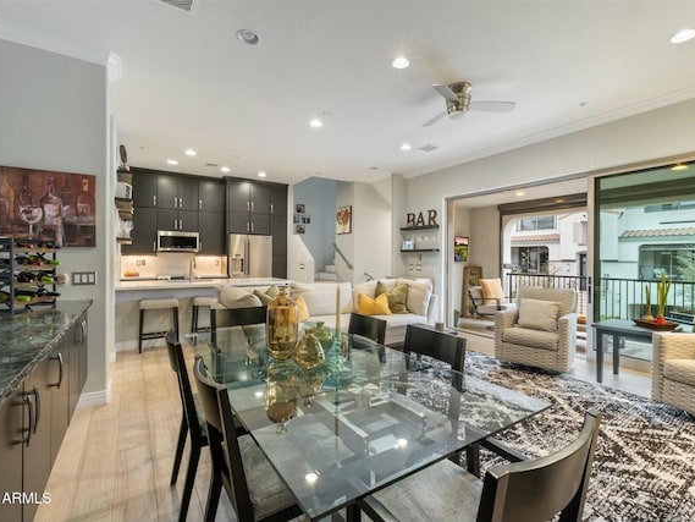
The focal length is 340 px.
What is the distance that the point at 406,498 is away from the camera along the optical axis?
1.16 metres

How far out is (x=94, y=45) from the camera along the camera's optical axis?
9.13 feet

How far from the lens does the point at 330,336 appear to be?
223 centimetres

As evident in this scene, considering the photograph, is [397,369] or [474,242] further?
[474,242]

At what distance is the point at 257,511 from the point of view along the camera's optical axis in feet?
3.76

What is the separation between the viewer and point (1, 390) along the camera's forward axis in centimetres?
103

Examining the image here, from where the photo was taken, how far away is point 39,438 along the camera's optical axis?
4.87ft

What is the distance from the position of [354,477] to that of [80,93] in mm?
3506

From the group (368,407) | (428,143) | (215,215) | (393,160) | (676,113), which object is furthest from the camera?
(215,215)

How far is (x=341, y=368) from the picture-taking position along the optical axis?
1954 millimetres

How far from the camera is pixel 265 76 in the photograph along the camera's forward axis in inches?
125

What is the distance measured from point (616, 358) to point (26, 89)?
595 cm

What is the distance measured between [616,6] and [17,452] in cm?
384

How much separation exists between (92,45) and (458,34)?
287cm

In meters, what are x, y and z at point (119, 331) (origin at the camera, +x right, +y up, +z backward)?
(-3.08, -0.96, -4.70)

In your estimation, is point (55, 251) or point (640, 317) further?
point (640, 317)

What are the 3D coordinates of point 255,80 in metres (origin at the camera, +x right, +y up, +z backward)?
(-0.86, 1.70, -3.24)

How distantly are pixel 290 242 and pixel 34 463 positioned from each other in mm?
6673

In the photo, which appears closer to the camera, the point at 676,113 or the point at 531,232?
the point at 676,113

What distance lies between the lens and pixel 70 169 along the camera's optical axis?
2.86 m

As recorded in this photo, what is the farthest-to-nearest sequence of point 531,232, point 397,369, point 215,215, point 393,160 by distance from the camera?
point 531,232, point 215,215, point 393,160, point 397,369

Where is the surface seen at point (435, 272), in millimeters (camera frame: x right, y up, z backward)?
(1616, -201, -6233)

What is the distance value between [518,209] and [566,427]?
5922 mm
